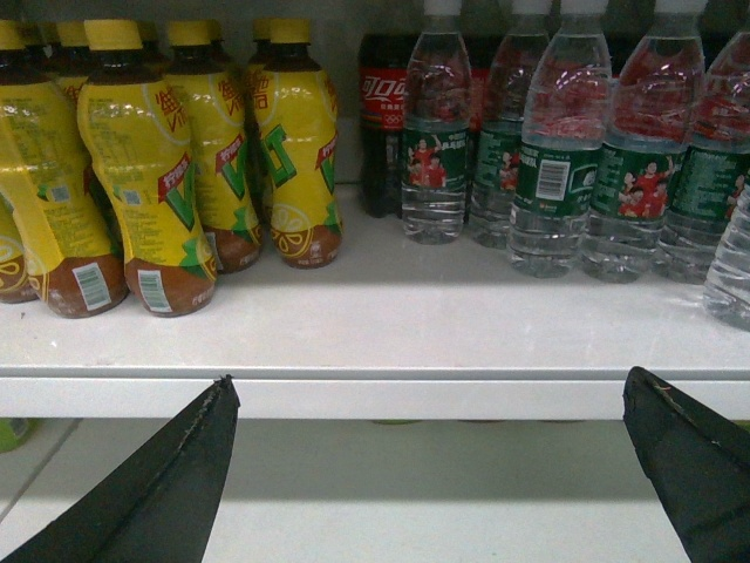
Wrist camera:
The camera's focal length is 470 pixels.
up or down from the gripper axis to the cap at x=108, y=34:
up
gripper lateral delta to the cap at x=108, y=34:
left 172 millimetres
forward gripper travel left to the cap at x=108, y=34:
246 millimetres
